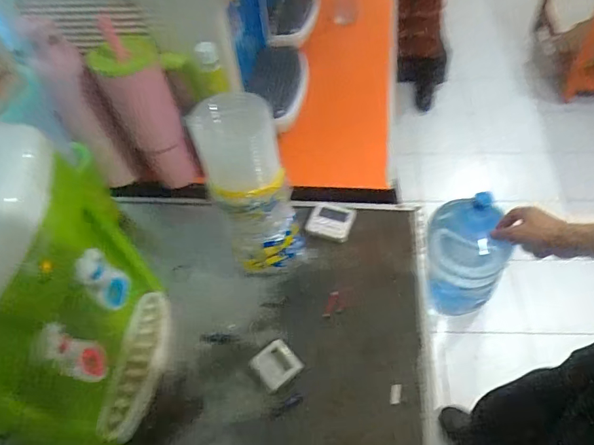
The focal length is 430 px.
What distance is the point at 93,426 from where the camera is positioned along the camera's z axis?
0.577 m

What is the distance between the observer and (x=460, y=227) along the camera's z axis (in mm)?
1409

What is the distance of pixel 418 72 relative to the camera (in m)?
2.611

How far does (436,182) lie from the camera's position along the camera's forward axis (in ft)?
7.447

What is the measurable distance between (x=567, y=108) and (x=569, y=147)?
193mm

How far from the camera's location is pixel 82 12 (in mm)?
667

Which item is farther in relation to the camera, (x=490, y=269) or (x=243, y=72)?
(x=490, y=269)

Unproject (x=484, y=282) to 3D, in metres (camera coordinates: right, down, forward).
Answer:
(0.587, 0.187, 1.306)

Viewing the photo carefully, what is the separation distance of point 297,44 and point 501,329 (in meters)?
1.161

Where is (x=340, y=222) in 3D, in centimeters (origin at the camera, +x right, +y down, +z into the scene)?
(8.0, -0.1, 76.6)

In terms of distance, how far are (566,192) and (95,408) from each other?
239.4 cm

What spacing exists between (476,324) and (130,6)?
1.380 meters

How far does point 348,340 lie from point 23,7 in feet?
2.229

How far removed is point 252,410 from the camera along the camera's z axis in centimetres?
60.5

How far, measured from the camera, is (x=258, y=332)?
671 mm

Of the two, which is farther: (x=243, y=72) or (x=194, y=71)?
(x=243, y=72)

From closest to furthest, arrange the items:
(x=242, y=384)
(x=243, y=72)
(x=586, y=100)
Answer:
(x=242, y=384)
(x=243, y=72)
(x=586, y=100)

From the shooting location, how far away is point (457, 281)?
4.218ft

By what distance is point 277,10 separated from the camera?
3.418 ft

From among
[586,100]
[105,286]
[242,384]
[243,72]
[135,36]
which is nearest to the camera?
[105,286]

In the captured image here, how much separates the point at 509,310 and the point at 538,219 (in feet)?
3.360

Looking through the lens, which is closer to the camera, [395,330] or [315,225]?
[395,330]

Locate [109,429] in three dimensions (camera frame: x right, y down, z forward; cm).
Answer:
(-24.2, 26.9, 58.2)
